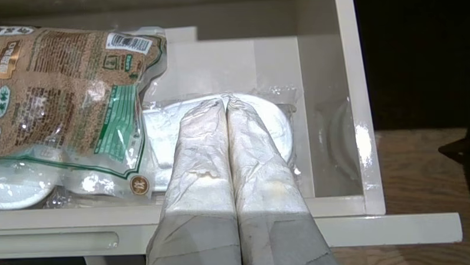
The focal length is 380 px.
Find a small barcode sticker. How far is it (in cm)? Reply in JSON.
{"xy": [118, 41], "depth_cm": 47.1}
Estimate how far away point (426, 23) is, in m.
0.926
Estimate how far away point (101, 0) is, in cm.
50.2
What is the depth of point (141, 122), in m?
0.442
